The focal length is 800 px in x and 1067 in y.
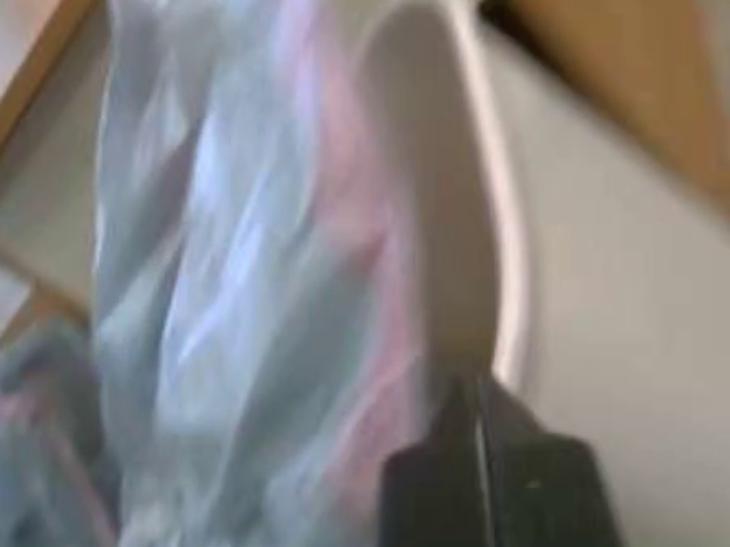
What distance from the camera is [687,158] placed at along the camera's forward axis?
0.548 meters

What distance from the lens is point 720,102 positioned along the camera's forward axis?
664 mm

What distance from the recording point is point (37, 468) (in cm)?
99.5

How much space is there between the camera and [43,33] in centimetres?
45.4

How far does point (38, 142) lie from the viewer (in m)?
0.521

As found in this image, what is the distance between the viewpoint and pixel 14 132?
505 millimetres

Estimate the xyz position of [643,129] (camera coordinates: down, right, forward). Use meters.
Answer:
(-0.068, 0.176, 0.503)

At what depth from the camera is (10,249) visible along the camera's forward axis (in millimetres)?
584

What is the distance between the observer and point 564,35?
457mm

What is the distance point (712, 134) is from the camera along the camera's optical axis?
0.611 meters
